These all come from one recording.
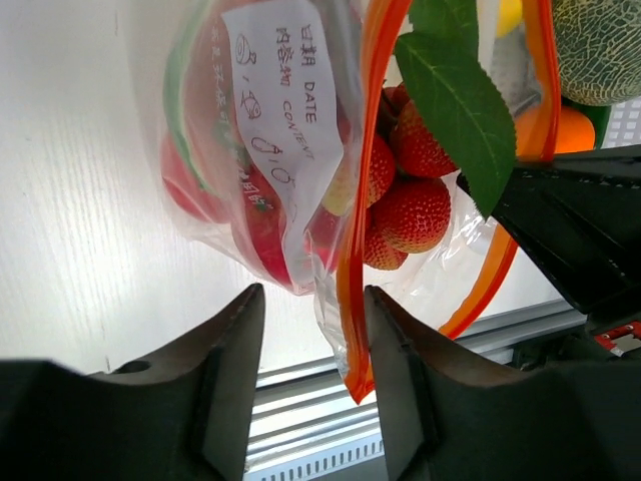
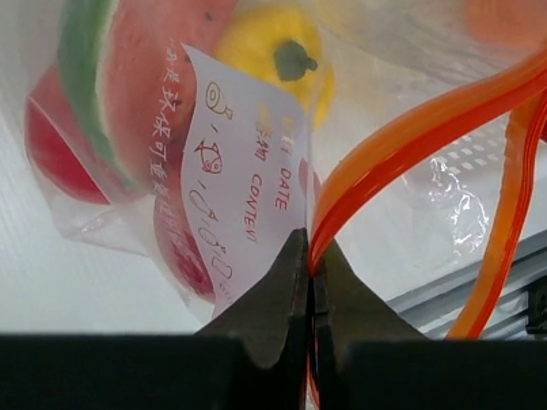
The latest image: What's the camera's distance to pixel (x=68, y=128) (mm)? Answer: ~235 millimeters.
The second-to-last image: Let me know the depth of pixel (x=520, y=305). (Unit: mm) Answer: ~521 millimeters.
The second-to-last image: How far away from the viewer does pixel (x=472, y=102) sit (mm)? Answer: ~143 millimeters.
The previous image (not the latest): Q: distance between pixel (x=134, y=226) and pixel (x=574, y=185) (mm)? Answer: ~303 millimeters.
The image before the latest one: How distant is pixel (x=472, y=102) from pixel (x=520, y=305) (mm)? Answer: ~453 millimeters.
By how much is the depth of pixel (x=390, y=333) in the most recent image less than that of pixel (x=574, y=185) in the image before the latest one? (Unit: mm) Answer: 76 millimeters.
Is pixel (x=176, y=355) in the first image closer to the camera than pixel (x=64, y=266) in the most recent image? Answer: Yes.
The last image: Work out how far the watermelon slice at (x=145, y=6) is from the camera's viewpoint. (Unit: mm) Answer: ~201 millimeters.
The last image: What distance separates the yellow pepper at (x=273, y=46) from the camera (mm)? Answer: ~252 millimeters.
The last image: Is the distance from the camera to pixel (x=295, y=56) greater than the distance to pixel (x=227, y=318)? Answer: Yes.
